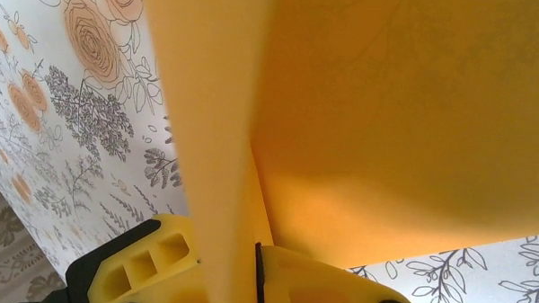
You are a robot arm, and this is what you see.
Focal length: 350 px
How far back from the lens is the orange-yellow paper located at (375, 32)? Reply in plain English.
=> 77 mm.
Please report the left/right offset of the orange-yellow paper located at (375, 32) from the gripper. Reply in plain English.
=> It comes to 26 mm to the right.
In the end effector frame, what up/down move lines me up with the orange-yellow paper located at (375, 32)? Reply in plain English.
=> About 58 mm up.
